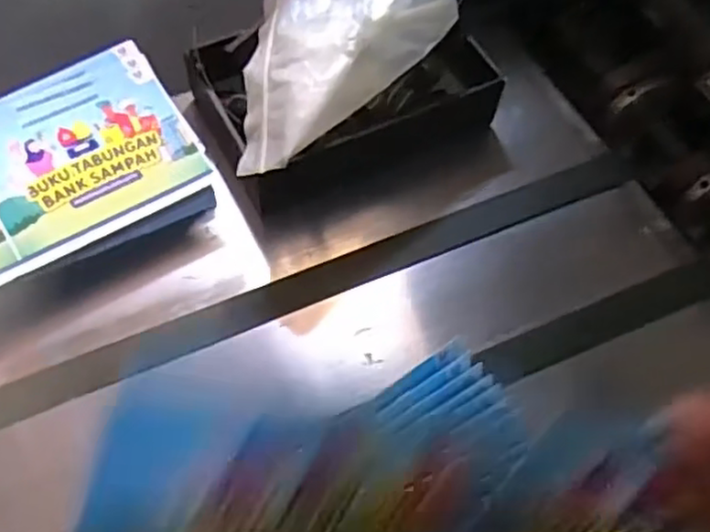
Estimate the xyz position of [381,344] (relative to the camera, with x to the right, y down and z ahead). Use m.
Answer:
(0.019, 0.057, 0.509)

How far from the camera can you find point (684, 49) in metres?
0.645

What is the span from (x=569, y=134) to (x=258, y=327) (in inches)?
12.86

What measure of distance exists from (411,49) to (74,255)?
295 mm

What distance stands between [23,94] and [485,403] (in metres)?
0.425

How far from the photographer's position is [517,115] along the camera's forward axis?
0.644 meters

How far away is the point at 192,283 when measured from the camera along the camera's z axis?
1.753 feet

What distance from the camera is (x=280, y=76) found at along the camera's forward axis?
51.9 cm

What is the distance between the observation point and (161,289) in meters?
0.532

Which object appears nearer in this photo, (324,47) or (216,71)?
(324,47)

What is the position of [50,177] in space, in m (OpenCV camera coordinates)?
(-0.227, -0.065, 0.513)

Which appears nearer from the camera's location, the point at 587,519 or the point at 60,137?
the point at 587,519

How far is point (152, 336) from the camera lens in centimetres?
50.1

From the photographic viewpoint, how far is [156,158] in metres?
0.534

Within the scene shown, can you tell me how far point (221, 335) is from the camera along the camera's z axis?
51.0 centimetres

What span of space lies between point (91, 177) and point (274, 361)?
195 millimetres

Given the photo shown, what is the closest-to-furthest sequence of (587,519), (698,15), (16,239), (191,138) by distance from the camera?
(587,519)
(16,239)
(191,138)
(698,15)

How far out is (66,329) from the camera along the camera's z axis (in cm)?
50.1

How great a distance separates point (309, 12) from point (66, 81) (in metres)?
0.199

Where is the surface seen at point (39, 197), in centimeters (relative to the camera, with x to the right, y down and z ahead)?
(-23.2, -5.0, 50.5)

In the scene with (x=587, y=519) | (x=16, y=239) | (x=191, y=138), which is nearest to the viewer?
(x=587, y=519)

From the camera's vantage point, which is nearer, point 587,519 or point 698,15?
point 587,519

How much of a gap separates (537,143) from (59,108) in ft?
1.303
